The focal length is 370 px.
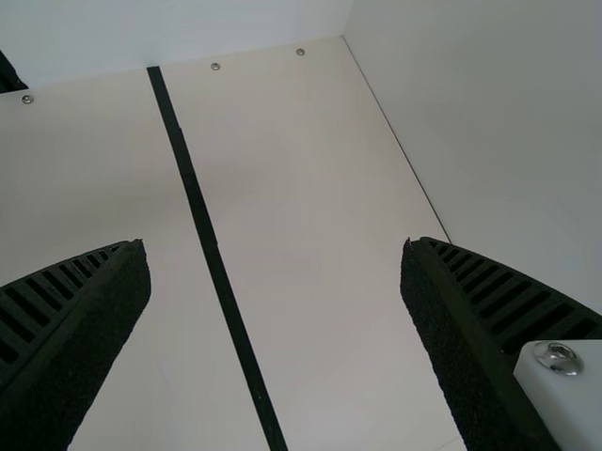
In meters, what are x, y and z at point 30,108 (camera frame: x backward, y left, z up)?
(-0.487, 0.361, 0.155)

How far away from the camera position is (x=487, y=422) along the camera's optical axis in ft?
0.210

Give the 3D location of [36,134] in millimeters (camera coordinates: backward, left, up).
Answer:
(-475, 345, 117)

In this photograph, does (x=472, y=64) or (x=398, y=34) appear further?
(x=398, y=34)

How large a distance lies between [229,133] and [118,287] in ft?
1.488

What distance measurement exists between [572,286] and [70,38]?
25.37 inches

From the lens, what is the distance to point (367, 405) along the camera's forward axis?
0.421 m

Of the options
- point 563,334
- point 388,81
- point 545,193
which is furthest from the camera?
point 388,81

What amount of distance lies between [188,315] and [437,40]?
0.439 m

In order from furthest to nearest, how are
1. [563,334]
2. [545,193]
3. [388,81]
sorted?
[388,81]
[545,193]
[563,334]

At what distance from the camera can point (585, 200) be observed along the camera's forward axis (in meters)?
0.336

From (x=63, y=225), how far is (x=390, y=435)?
1.488 ft

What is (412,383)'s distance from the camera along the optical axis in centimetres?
43.8

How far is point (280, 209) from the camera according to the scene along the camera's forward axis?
49.3 centimetres

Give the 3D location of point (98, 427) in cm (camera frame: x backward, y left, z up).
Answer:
(-37.2, 20.7, -20.6)

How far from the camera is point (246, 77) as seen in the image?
0.563m

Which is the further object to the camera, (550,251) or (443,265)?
(550,251)

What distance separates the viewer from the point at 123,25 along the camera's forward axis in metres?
0.469

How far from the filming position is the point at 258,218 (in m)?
0.483

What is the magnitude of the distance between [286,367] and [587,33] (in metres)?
0.424

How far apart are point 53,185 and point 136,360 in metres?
0.242

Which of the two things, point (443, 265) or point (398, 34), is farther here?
point (398, 34)

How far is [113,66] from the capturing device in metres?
0.517
